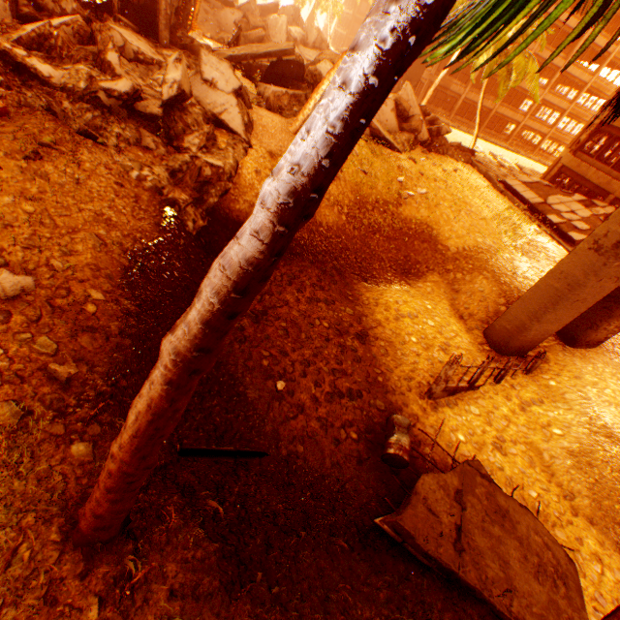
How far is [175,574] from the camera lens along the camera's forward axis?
3682 mm

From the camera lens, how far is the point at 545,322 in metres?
10.1

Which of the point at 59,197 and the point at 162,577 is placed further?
the point at 59,197

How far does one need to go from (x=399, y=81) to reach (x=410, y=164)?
1589 centimetres

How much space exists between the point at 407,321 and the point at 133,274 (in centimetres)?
851

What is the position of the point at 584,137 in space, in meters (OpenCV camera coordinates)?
(19.26, -12.12, 21.73)

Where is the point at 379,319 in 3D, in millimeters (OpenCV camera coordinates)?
(2358, 313, 10555)

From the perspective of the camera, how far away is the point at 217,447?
17.7ft

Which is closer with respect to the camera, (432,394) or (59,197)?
(59,197)

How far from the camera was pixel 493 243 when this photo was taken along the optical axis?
1460 centimetres

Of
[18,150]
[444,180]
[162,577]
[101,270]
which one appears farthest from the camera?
[444,180]

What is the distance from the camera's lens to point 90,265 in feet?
18.5

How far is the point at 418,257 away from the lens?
13.4m

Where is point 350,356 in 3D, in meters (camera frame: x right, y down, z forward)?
(1.14, 1.30, 8.77)

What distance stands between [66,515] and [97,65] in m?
10.9

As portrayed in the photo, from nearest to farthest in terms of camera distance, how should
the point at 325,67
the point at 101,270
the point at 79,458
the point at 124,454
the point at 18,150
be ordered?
the point at 124,454 < the point at 79,458 < the point at 101,270 < the point at 18,150 < the point at 325,67

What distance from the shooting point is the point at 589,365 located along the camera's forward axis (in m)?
11.2

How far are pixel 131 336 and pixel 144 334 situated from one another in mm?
224

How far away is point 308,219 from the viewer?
78.8 inches

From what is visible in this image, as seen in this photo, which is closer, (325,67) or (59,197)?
(59,197)

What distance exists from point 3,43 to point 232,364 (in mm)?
8724

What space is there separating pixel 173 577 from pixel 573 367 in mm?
13437

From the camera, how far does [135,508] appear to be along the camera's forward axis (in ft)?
13.0
